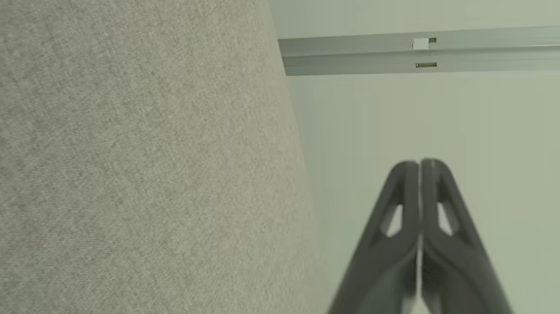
Q: At what distance from the camera does the spot at pixel [129, 12] appear?
A: Approximately 238 millimeters.
Q: When you look at this picture and think about how far things are from the camera, which would you say is nearer, the spot at pixel [403, 10] or the spot at pixel [187, 105]?
A: The spot at pixel [187, 105], by the look of it.
Q: Is the camera more than 400 millimeters away from the spot at pixel [124, 9]?
A: no
